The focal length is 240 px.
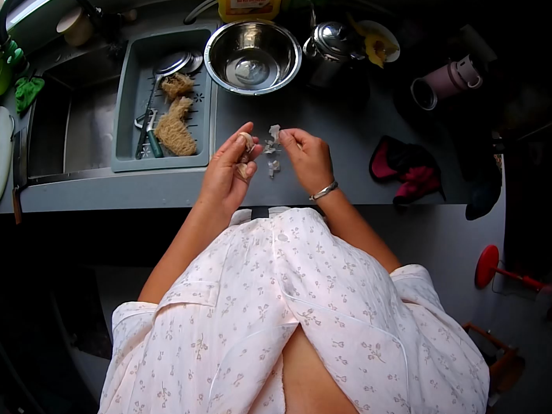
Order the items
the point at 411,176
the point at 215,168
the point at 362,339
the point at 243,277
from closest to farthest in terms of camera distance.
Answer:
the point at 362,339 < the point at 243,277 < the point at 215,168 < the point at 411,176

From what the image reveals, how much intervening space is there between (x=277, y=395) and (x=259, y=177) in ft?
1.47

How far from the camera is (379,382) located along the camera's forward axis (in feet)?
0.41

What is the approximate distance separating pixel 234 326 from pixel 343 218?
9.44 inches

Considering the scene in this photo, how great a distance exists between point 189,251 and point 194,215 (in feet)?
0.18

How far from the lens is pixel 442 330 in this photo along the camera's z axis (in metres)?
0.19

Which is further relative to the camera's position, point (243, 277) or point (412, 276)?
point (412, 276)

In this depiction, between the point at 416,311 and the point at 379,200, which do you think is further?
the point at 379,200

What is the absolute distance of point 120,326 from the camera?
0.786 ft

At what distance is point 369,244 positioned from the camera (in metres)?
0.35

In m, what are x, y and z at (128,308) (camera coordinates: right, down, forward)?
(-0.201, 0.138, 0.263)

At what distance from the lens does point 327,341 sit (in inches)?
6.08

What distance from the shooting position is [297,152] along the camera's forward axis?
14.74 inches

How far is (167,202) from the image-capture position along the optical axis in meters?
0.50

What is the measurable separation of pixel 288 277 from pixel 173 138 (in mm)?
448

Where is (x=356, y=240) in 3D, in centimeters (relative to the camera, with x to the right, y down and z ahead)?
(12.4, 5.0, 35.3)

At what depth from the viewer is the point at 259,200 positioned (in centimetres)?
54.5

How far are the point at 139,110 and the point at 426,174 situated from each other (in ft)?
2.64

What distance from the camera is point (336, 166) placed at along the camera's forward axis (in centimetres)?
54.1

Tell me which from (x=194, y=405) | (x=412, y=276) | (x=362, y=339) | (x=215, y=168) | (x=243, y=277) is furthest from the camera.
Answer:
(x=215, y=168)

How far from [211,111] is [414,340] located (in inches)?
21.37

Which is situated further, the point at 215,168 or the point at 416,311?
the point at 215,168

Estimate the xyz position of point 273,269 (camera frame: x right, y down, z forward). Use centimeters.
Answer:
(-0.3, 6.3, 23.7)
